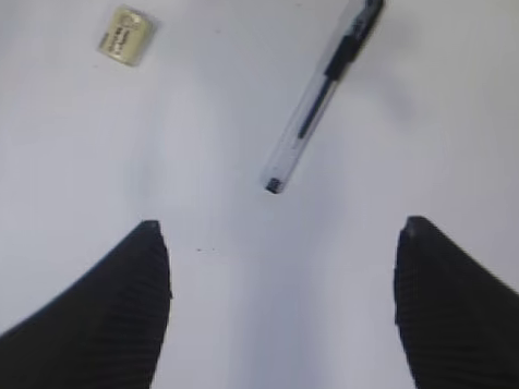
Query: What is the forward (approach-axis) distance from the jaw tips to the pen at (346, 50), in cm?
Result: Roughly 23.0 cm
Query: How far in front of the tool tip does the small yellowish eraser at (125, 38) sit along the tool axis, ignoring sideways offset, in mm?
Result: Roughly 238 mm
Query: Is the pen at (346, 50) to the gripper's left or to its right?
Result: Right
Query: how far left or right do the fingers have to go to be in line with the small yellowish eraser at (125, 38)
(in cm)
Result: Left by 9.4 cm
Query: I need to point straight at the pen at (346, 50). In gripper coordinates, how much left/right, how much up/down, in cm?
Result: Right by 4.7 cm / down by 2.6 cm
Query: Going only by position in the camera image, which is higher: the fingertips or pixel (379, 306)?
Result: The fingertips
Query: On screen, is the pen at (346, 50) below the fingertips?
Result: No
